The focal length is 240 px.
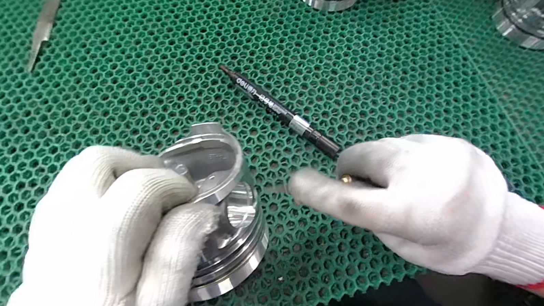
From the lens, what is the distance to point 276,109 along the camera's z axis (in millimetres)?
253

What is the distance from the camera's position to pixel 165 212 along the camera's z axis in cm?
11.1

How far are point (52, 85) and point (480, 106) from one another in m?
0.495

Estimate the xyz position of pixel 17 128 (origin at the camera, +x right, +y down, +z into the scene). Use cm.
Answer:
(-27.6, -2.6, 25.8)

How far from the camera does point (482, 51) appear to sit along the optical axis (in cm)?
30.3

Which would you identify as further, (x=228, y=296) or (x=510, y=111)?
(x=510, y=111)

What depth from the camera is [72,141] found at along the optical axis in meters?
0.252

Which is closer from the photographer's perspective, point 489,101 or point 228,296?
point 228,296

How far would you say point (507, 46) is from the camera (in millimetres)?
307

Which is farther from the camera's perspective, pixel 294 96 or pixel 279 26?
pixel 279 26

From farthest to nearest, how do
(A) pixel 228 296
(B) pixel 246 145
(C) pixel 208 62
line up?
(C) pixel 208 62 → (B) pixel 246 145 → (A) pixel 228 296

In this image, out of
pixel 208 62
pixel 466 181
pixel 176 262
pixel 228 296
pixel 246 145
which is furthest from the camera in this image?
pixel 208 62

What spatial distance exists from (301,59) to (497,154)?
239 millimetres

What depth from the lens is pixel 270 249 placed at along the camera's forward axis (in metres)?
0.225

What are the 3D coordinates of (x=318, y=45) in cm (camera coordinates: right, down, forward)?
(5.8, -13.5, 30.0)

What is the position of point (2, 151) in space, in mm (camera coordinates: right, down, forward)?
(-281, -2, 248)

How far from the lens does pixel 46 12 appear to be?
0.304 meters

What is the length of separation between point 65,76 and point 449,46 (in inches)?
18.52

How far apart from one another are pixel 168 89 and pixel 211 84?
0.049 meters

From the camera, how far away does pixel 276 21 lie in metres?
0.313

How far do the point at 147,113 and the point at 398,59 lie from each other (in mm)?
306

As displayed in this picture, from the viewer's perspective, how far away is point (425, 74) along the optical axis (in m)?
0.286

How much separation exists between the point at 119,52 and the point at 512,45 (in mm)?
497
